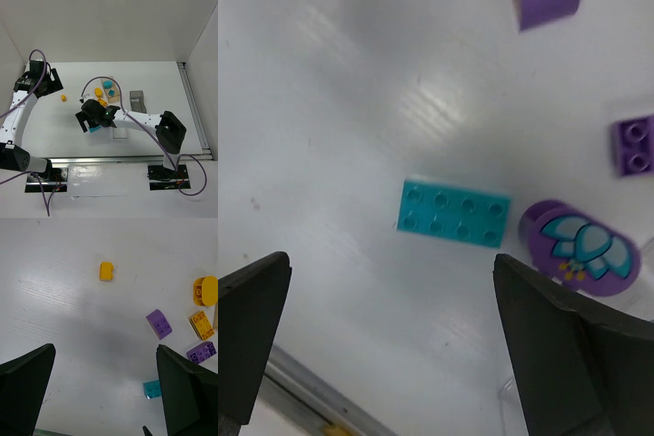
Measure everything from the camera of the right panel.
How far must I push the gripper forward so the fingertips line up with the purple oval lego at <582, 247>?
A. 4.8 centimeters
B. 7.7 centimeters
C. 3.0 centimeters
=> C
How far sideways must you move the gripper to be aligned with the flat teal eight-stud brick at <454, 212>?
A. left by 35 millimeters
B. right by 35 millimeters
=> B
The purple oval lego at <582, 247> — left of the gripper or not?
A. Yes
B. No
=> B
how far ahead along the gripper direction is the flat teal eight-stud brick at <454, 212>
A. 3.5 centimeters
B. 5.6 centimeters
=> B
